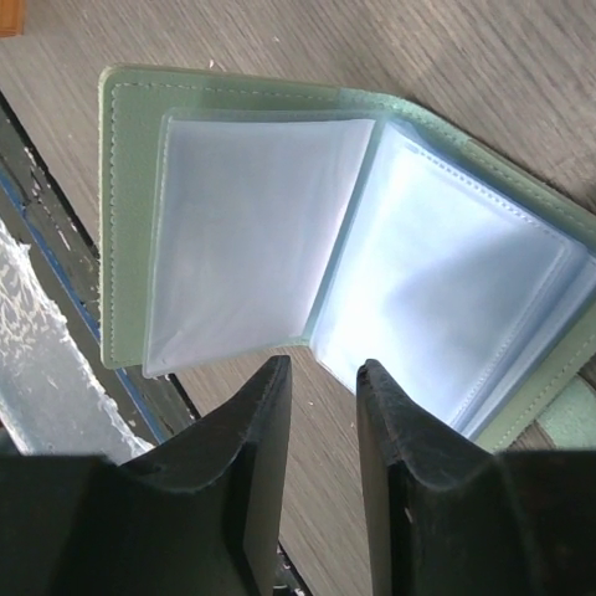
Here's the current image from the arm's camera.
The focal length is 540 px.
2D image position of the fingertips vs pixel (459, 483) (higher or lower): higher
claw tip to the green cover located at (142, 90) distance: 8.2 cm
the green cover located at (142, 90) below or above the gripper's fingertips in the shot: above
